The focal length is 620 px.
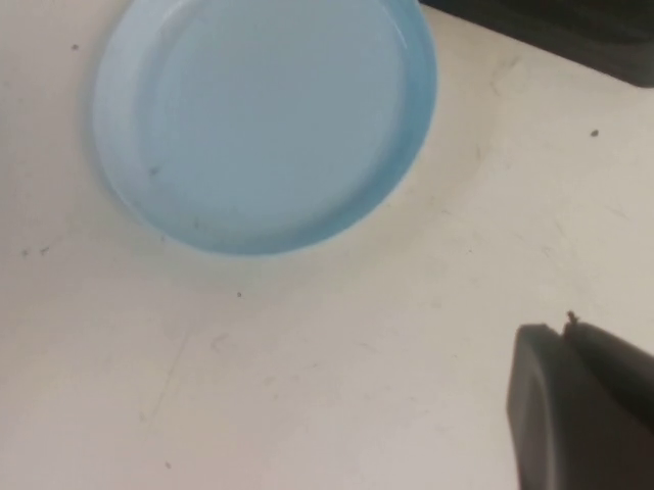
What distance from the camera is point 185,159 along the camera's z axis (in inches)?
14.27

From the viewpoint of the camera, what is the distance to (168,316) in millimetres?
344

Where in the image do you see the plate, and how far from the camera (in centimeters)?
[261, 116], 36.1 centimeters

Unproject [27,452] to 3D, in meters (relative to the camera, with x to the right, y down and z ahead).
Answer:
(-0.159, 0.110, 0.340)

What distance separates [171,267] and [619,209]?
0.793 ft

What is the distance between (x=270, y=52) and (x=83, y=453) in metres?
0.250

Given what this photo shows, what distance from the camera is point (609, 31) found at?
0.312 meters

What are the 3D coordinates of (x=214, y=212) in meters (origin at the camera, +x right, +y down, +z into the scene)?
(-0.059, -0.022, 0.350)

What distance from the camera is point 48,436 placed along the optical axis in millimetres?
340

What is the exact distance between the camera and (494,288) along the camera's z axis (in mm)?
319

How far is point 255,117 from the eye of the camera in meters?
0.361

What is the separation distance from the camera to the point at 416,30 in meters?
0.351

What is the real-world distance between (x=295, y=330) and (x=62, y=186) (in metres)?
0.168

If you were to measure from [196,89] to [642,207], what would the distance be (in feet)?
0.838

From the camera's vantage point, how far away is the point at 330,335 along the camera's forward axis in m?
0.327
